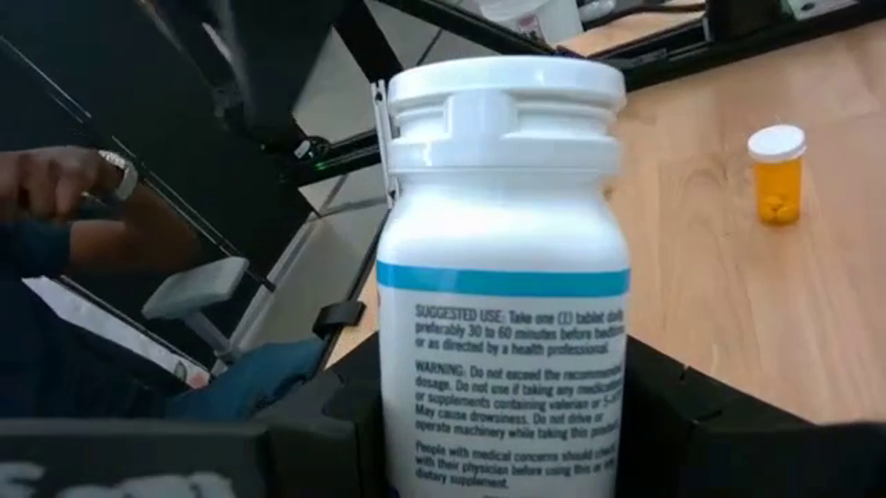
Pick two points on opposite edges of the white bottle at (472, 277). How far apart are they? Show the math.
Actual span ≈ 3.6 cm
Edges: (378, 277), (627, 277)
Span in the image = 627 - 378 = 249 px
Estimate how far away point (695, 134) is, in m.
0.371
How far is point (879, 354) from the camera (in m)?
0.213
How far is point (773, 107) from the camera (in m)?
0.350
